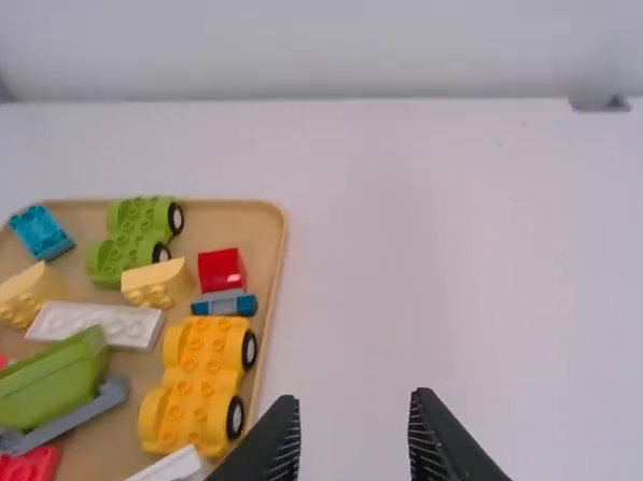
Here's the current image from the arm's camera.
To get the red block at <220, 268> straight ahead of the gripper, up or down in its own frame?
Down
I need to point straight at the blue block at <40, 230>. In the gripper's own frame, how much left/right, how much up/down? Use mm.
Left 281 millimeters; down 66 millimeters
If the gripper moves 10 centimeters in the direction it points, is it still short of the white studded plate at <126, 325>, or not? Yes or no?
Yes
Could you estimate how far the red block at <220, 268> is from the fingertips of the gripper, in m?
Around 0.263 meters
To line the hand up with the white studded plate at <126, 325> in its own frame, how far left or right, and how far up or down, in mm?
Left 172 millimeters; down 109 millimeters
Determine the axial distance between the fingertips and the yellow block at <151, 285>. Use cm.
Around 20.6 centimeters
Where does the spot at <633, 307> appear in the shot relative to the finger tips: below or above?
Above
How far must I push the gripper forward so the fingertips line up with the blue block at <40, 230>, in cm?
Around 27.7 centimeters
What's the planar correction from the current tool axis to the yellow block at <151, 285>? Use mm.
Left 154 millimeters; down 82 millimeters
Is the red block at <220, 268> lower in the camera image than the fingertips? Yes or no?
No
